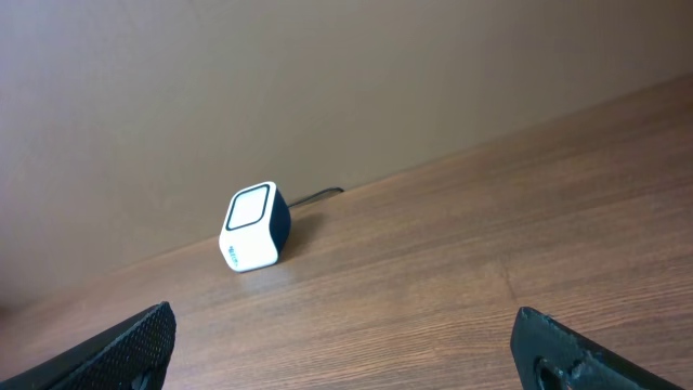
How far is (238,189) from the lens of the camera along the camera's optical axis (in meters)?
0.663

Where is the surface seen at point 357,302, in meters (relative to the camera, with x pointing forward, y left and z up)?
(0.378, -0.016, -0.117)

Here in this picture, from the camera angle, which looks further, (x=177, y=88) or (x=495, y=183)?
(x=177, y=88)

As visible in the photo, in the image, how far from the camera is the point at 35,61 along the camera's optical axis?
57.2 cm

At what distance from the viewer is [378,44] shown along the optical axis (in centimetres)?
52.9

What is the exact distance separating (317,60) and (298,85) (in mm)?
50

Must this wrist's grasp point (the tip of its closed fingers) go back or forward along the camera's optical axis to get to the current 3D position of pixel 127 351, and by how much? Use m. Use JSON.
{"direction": "back", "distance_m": 0.020}

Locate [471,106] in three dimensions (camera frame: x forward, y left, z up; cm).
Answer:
(56.3, -20.6, 14.0)

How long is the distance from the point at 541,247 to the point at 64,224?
872mm

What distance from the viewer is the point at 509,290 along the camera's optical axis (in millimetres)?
312

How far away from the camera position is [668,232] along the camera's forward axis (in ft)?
0.975

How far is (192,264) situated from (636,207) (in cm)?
64.7

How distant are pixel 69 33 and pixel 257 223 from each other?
16.78 inches

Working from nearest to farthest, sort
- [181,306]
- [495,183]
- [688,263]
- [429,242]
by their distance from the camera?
1. [688,263]
2. [429,242]
3. [495,183]
4. [181,306]

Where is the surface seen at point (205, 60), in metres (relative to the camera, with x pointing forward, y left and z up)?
(0.555, 0.219, 0.212)

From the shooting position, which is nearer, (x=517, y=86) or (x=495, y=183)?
(x=495, y=183)

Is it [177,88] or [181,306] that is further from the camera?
[177,88]

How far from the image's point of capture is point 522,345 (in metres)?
0.090

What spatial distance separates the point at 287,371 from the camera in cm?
33.4

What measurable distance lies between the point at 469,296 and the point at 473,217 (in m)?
0.129

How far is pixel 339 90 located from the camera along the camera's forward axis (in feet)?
1.852

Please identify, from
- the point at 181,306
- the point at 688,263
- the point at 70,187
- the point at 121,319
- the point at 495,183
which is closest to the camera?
the point at 688,263

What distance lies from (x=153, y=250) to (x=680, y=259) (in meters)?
0.824

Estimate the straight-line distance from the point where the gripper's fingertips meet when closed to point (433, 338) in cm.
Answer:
23.7

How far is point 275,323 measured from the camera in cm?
40.3

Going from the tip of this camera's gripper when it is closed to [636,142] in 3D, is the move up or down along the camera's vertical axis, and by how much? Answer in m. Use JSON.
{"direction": "up", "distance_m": 0.097}

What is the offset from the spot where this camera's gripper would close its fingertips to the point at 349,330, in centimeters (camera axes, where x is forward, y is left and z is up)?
(25.2, -0.6, -10.1)
